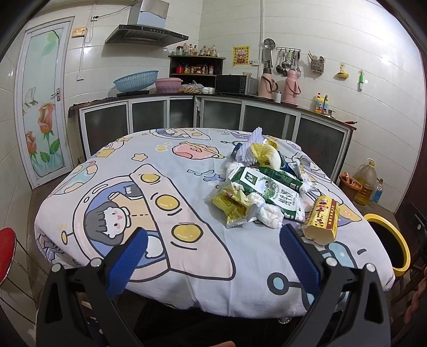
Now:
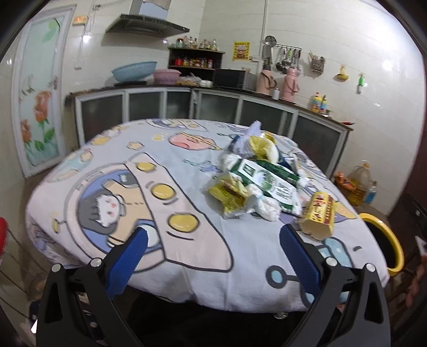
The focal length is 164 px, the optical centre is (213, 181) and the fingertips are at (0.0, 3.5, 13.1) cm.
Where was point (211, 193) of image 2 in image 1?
[214, 203]
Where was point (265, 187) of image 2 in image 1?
[267, 195]
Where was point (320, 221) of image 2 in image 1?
[322, 227]
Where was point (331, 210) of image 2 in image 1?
[334, 214]
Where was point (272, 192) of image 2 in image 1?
[274, 199]
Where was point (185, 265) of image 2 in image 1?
[188, 274]
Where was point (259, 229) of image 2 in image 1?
[261, 236]
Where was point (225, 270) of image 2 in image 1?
[227, 278]
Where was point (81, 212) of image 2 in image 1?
[88, 224]
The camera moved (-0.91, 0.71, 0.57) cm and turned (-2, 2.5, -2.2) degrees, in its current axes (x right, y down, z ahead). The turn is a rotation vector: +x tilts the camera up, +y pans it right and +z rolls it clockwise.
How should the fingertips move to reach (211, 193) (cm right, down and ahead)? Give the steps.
Same point in image 1: (214, 203)
Lens distortion: small
Corrected for the turn = (214, 203) rotated by (2, -2.5, 2.2) degrees = (206, 197)
Shift in x = 206 - 211 = -5 px, too small to triangulate
Depth: about 28.1 cm
Right of the camera = (x - centre x) * depth / focal length = (211 - 213) * 28.1 / 164 = -0.3 cm
Down from the camera = (y - centre y) * depth / focal length = (193 - 181) * 28.1 / 164 = 2.1 cm
Offset = (right, down, depth) - fingertips = (-0.3, 2.1, 28.1) - (0.0, 3.5, 13.1) = (-0.3, -1.4, 15.0) cm
Between the fingers? no
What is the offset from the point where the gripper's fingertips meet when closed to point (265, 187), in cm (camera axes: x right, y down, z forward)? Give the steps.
Same point in image 1: (267, 195)
Lens distortion: small
Corrected for the turn = (267, 195) rotated by (2, -2.5, 2.2) degrees = (259, 191)
Shift in x = 259 - 265 = -6 px, too small to triangulate
Depth: about 31.2 cm
Right of the camera: about 10.2 cm
Down from the camera: about 1.2 cm
Offset = (right, down, depth) - fingertips = (10.2, 1.2, 31.2) - (0.0, 3.5, 13.1) = (10.2, -2.3, 18.1) cm
Between the fingers? no
